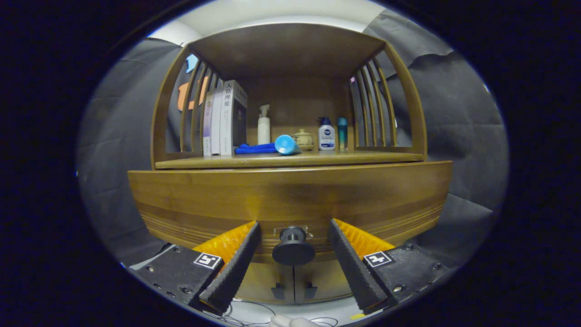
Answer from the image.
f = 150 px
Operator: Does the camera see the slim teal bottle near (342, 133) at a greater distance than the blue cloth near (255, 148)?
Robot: Yep.
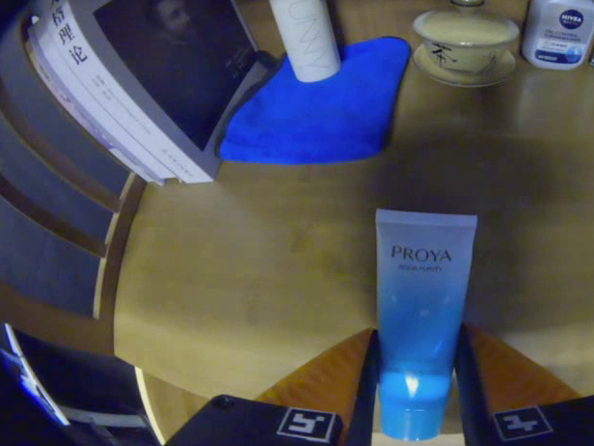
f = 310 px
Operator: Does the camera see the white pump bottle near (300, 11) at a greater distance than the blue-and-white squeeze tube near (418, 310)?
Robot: Yep.
